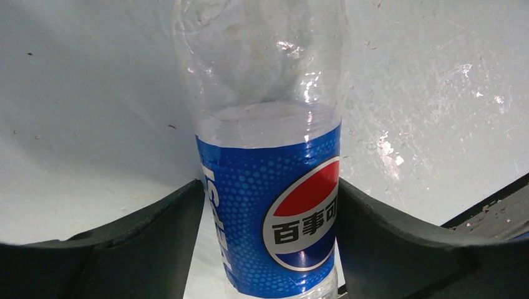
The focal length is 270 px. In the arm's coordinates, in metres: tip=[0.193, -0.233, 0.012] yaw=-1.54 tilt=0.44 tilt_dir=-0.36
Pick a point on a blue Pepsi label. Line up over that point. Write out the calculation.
Blue Pepsi label: pixel (267, 156)
Going straight down, the gripper lands at: (261, 181)
Offset right in the image ≈ -0.005 m, ignoring height (the point only appears right of the landing spot because of the viewpoint)
Offset up in the image ≈ 0.038 m
Image right, in the arm's axes = (cos(yaw), sin(yaw)) = (cos(-1.54), sin(-1.54)) = (0.031, -1.000)
Image up, in the arm's axes = (-sin(yaw), cos(yaw)) = (1.000, 0.031)
Move = offset right × image right + offset up × image up = -0.005 × (0.031, -1.000) + 0.038 × (1.000, 0.031) = (0.038, 0.006) m
Target = tip + move = (0.193, -0.233) + (0.038, 0.006) = (0.231, -0.227) m
Length of the move = √(0.038² + 0.006²) = 0.038 m
Lined up before the move (within 0.02 m)? 0.038 ≥ 0.02, so no
